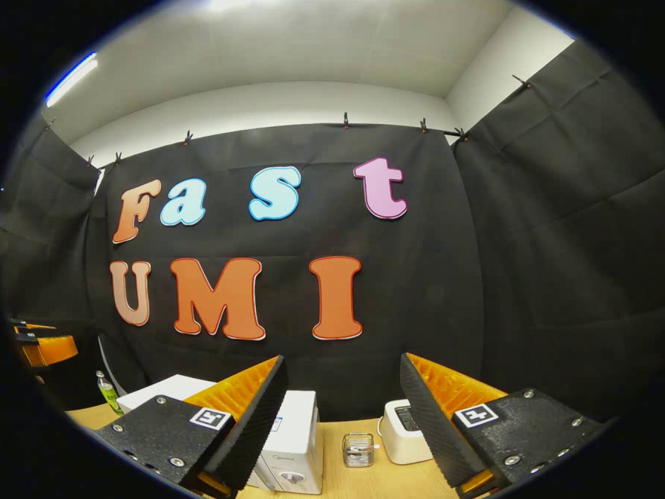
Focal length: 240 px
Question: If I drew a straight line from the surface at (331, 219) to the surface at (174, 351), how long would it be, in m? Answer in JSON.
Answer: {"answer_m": 0.814}

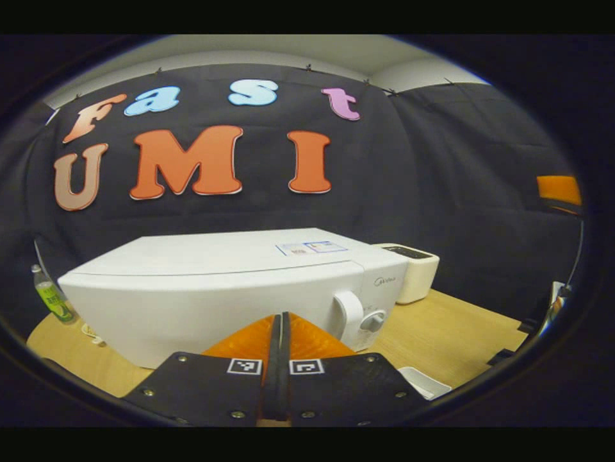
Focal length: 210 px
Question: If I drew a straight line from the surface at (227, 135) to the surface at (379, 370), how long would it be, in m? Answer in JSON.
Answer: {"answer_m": 0.739}

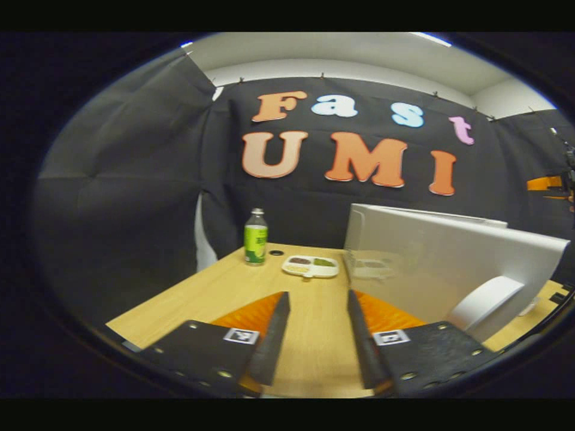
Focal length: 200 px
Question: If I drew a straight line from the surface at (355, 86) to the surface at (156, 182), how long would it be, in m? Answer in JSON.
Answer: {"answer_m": 1.173}

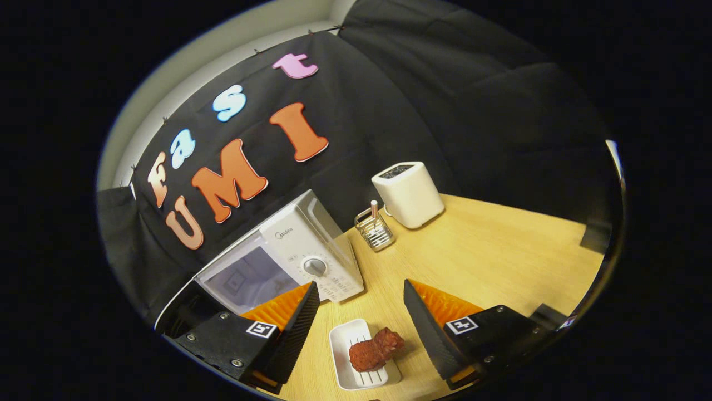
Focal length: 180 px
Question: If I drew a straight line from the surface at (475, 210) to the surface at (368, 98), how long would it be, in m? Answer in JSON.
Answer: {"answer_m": 0.703}

